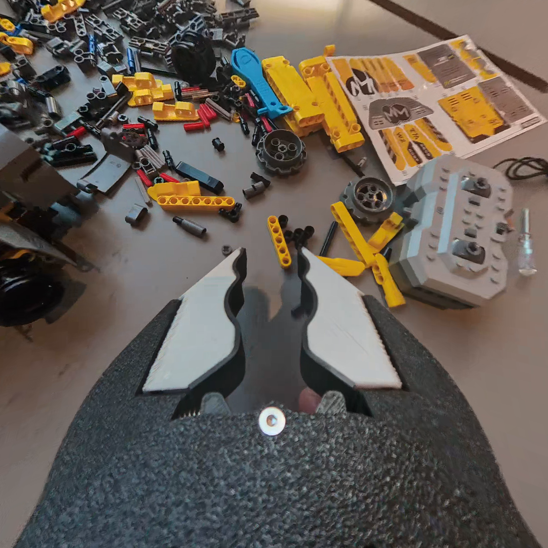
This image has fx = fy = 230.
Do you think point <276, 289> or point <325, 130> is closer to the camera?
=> Point <276, 289>
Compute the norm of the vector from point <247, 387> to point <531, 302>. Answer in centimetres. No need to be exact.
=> Roughly 22 cm
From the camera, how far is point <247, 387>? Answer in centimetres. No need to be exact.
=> Roughly 15 cm
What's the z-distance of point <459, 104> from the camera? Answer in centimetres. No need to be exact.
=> Roughly 22 cm
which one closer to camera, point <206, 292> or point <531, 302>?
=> Point <206, 292>
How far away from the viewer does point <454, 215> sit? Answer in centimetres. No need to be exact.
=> Roughly 15 cm
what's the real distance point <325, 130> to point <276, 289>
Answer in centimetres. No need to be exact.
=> Roughly 14 cm
